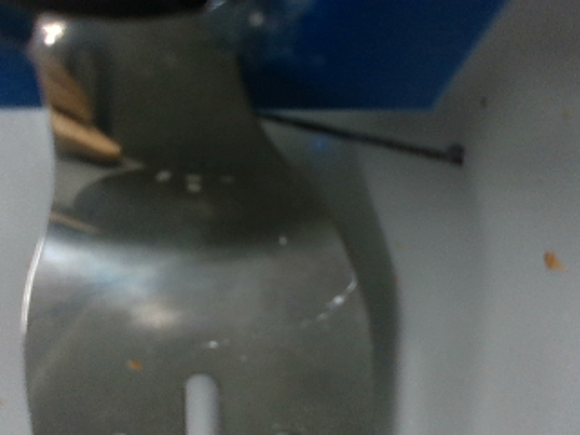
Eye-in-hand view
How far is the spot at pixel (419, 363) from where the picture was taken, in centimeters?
I'd say 9.1 centimeters.
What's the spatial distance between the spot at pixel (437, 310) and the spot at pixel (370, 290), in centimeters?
About 1.1 centimeters apart.
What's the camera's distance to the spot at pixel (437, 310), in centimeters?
8.9 centimeters, roughly.
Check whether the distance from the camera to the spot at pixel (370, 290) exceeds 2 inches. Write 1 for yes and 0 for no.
1
